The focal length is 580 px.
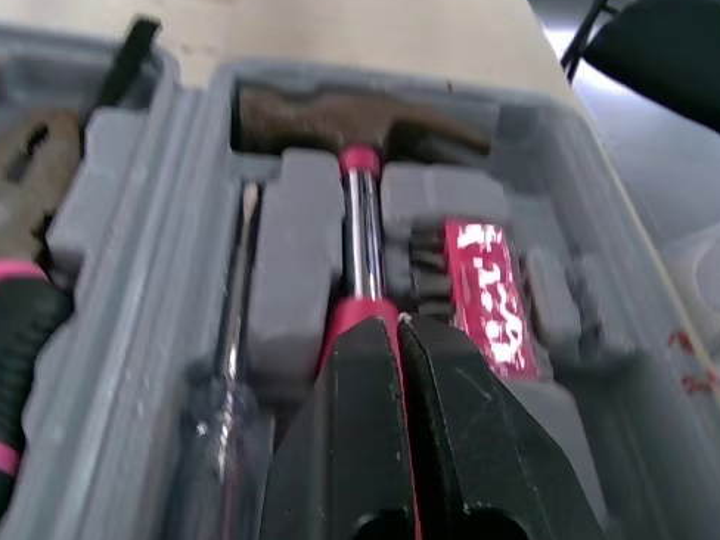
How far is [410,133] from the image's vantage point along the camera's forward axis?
0.573 ft

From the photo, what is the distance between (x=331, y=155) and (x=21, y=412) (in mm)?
100

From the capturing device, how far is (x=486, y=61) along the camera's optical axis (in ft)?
0.809

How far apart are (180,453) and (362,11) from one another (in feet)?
0.699

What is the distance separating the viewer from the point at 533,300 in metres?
0.142

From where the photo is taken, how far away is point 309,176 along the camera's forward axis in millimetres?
156

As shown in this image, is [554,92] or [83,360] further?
[554,92]

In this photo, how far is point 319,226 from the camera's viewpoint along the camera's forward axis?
0.477 ft

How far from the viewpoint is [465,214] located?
0.507 feet

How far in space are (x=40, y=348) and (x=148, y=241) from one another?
3.2cm

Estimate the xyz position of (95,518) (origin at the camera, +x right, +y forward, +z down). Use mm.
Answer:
(-42, 90, 39)

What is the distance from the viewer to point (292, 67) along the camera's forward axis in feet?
0.577

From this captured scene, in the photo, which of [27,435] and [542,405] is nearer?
[27,435]

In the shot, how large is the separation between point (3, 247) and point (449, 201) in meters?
0.107

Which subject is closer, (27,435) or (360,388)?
(360,388)

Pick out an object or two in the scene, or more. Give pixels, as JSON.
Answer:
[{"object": "clear-handled screwdriver", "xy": [220, 406]}]

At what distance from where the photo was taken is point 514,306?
0.442ft

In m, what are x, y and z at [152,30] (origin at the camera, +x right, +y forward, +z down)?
(-0.060, 0.168, -0.070)
